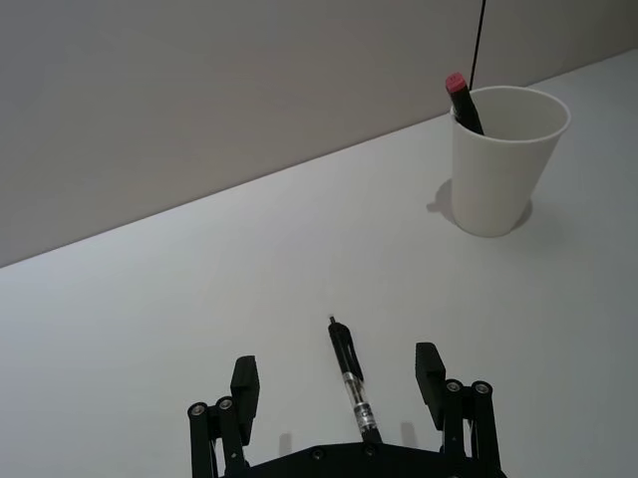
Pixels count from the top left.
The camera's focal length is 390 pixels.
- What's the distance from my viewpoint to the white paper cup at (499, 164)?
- 29 cm
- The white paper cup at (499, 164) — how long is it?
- 13 cm
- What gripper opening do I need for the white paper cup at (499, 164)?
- 8 cm
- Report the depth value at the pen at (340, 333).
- 30 cm
